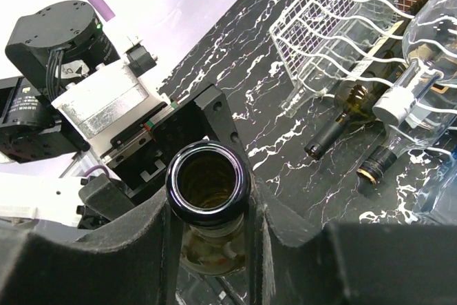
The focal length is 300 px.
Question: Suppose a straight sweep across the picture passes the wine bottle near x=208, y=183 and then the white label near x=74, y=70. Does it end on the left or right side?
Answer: left

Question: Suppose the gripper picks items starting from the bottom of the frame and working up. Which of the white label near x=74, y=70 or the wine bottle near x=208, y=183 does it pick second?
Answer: the white label

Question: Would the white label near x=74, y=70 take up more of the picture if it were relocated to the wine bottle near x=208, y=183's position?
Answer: yes

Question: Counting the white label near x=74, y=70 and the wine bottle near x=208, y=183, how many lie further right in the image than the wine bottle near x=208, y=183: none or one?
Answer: none

